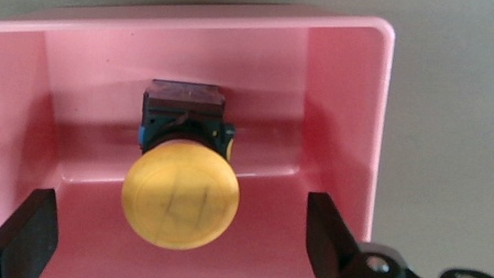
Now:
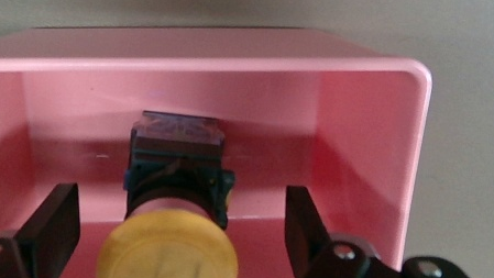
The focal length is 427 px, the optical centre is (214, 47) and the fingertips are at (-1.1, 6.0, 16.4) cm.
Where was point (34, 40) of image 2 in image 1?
[57, 12]
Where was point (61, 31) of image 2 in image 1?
[80, 8]
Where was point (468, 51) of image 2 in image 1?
[437, 22]
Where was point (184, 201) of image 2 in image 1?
[193, 141]
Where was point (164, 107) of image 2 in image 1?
[171, 76]
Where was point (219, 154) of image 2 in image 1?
[221, 112]
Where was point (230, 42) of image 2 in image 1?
[228, 11]
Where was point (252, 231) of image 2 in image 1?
[251, 186]
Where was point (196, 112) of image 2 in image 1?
[199, 80]
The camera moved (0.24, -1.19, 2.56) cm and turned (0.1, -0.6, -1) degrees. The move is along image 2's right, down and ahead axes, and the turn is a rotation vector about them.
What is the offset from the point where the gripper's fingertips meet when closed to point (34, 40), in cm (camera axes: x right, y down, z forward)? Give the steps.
Same point in image 1: (57, 12)
Lens distortion: small
Corrected for the turn = (57, 12) rotated by (-0.1, 0.6, 1) degrees = (63, 10)
Shift in y = 10 - 40 = -30 px
Pixels from centre = 10 - 47 = -37 px
Depth = (focal length × move down - pixels from centre × move ahead) / shift = (427 × (-1.19) - (-37) × 2.56) / (-30) = (-508.13 - (-94.72)) / (-30) = -413.41 / (-30) = 13.8 cm
Right of the camera = (x - centre x) × depth / focal length = (34 - 214) × 13.8 / 427 = -5.8 cm
Down from the camera = (y - centre y) × depth / focal length = (40 - 47) × 13.8 / 427 = -0.2 cm
Offset = (right, down, depth) - fingertips = (-5.8, -0.2, 13.8) - (-1.1, 6.0, 16.4) = (-4.7, -6.2, -2.6) cm
Between the fingers? no
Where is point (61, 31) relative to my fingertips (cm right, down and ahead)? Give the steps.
Same point in image 1: (80, 8)
Lens distortion: small
Corrected for the turn = (80, 8) rotated by (-0.1, 0.6, 1) degrees = (86, 7)
Shift in x = 86 - 61 = 25 px
Pixels from centre = 86 - 214 = -128 px
Depth = (focal length × move right - pixels from centre × move ahead) / shift = (427 × 0.24 - (-128) × 2.56) / 25 = (102.48 - (-327.68)) / 25 = 430.16 / 25 = 17.2 cm
Right of the camera = (x - centre x) × depth / focal length = (61 - 214) × 17.2 / 427 = -6.2 cm
Down from the camera = (y - centre y) × depth / focal length = (31 - 47) × 17.2 / 427 = -0.6 cm
Offset = (right, down, depth) - fingertips = (-6.2, -0.6, 17.2) - (-1.1, 6.0, 16.4) = (-5.1, -6.6, 0.8) cm
Between the fingers? no
